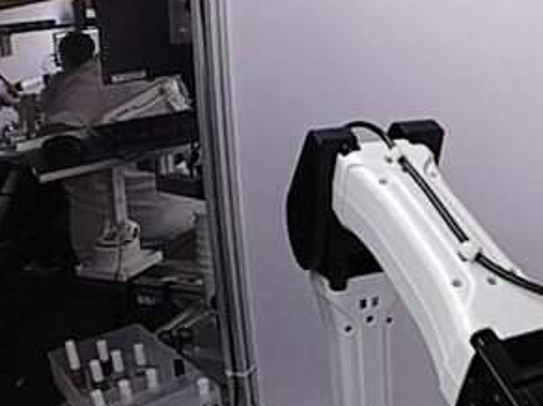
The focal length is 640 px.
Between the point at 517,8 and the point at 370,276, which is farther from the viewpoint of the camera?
the point at 517,8

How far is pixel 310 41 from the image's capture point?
0.71 metres

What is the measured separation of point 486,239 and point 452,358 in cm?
8.7

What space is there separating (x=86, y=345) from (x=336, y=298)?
0.66 metres

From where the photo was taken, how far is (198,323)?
3.929 feet

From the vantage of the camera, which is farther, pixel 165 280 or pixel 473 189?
pixel 165 280

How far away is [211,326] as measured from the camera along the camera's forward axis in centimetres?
117.3

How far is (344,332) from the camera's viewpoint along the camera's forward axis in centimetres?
47.8

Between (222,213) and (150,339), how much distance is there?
1.037 feet

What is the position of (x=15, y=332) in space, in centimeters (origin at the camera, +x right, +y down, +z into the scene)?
(-122.9, 58.1, 286.7)

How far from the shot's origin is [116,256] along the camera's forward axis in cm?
140.0

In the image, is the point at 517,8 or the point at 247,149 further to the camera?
the point at 247,149

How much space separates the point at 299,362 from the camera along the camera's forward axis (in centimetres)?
83.6

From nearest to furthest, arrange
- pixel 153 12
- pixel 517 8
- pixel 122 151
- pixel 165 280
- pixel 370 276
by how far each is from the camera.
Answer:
1. pixel 370 276
2. pixel 517 8
3. pixel 153 12
4. pixel 122 151
5. pixel 165 280

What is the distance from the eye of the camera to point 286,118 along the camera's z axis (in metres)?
0.75

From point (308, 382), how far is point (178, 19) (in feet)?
1.79

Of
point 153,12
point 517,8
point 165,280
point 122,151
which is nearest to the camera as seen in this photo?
point 517,8

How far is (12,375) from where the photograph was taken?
100.77 inches

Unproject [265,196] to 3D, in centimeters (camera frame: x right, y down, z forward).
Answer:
(-0.7, -0.8, 79.3)

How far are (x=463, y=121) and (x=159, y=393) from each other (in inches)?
20.86

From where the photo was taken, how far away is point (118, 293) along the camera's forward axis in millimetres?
1392

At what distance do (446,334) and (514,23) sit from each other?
0.43 m

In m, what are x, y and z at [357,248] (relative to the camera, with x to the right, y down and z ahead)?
(0.061, 0.032, 0.454)
